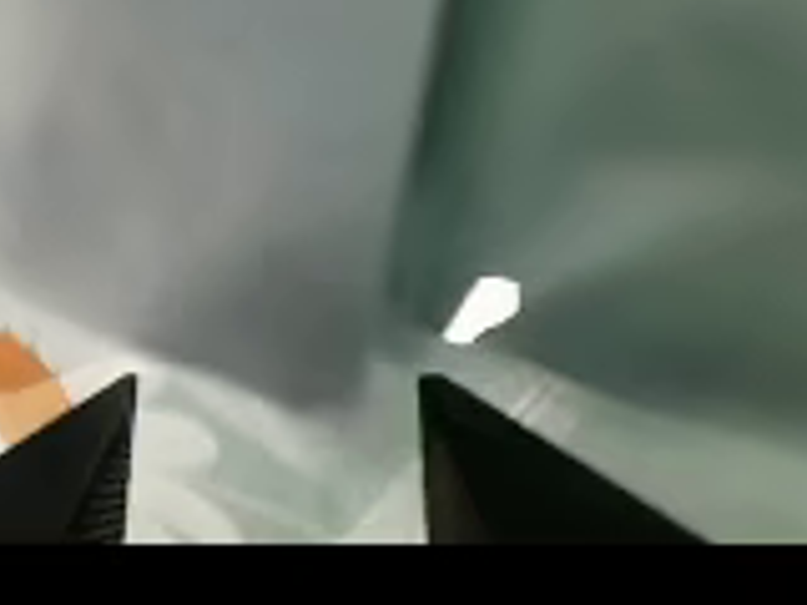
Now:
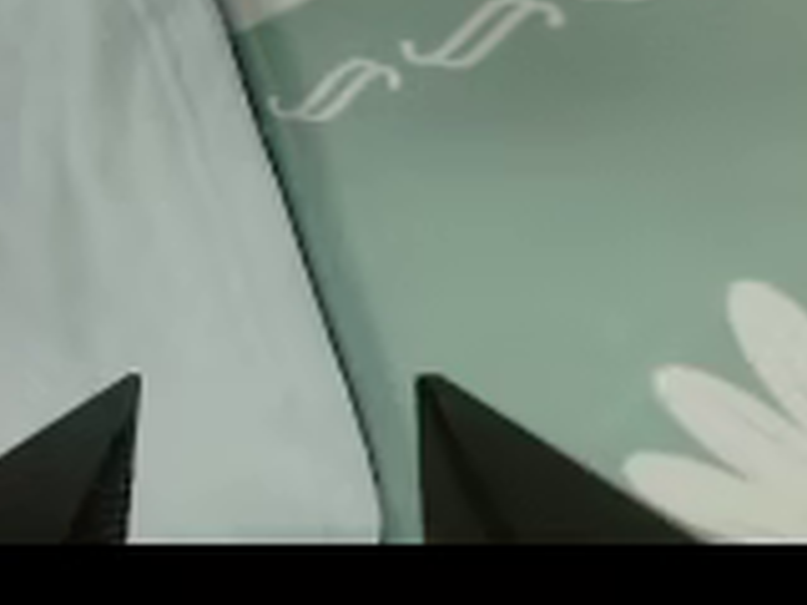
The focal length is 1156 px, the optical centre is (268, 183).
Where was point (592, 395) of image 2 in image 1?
out of view
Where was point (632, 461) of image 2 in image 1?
out of view
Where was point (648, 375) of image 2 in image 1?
out of view
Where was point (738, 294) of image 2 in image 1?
out of view
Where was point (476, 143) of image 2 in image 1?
out of view
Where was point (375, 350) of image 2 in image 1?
out of view
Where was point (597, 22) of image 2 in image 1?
out of view
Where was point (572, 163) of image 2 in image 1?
out of view
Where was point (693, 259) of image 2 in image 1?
out of view
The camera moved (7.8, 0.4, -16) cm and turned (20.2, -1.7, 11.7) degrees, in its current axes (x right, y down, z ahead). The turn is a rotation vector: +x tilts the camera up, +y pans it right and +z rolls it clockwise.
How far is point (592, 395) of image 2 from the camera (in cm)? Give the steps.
Same point in image 1: out of view, so can't triangulate
Depth by eye ≈ 23.0 cm
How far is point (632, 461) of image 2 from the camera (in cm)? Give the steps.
Same point in image 1: out of view, so can't triangulate
Depth by eye ≈ 22.9 cm
